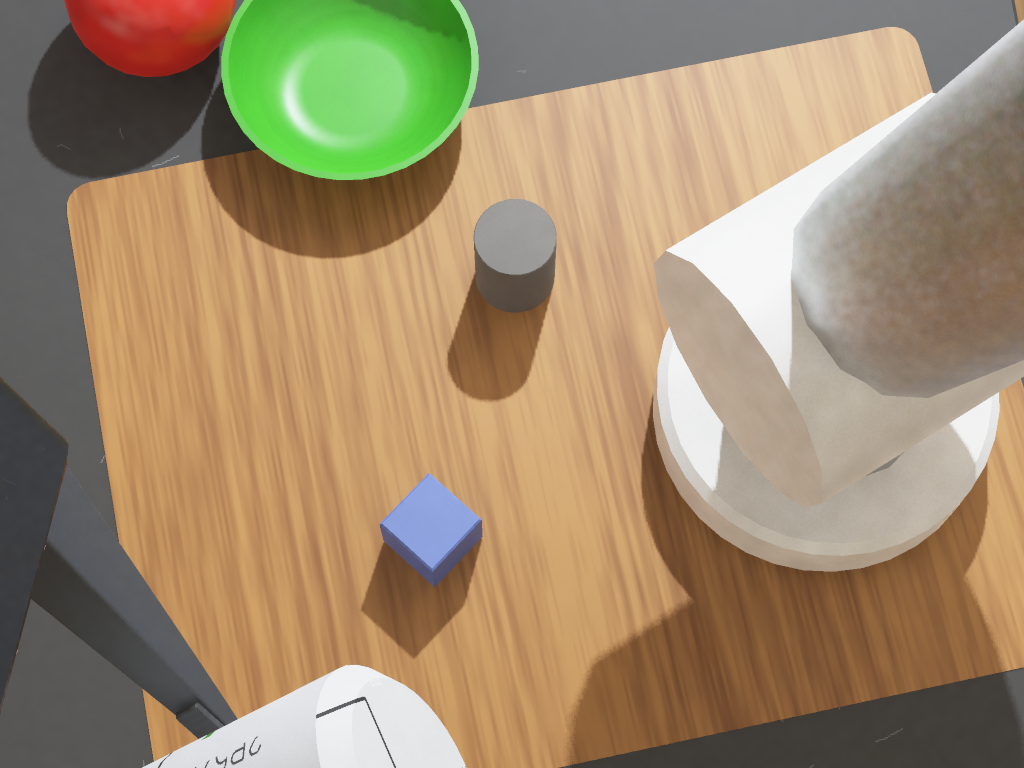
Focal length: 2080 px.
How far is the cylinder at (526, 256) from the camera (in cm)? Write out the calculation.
Real span ≈ 3.2 cm
Edge pixels: (475, 256), (555, 256)
Span in pixels = 555 − 475 = 80 px
Depth = focal length × real span / span in pixels = 2080 × 3.2 / 80 = 83.2 cm
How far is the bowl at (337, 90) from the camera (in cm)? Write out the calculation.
Real span ≈ 10.6 cm
Edge pixels: (224, 90), (474, 90)
Span in pixels = 474 − 224 = 250 px
Depth = focal length × real span / span in pixels = 2080 × 10.6 / 250 = 88.2 cm
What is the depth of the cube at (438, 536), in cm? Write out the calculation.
Real span ≈ 3.4 cm
Edge pixels: (401, 501), (461, 558)
Span in pixels = √((461 − 401)² + (558 − 501)²) = 83 px
Depth = focal length × real span / span in pixels = 2080 × 3.4 / 83 = 85.2 cm
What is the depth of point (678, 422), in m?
0.828
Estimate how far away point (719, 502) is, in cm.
81.9
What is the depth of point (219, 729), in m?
0.516
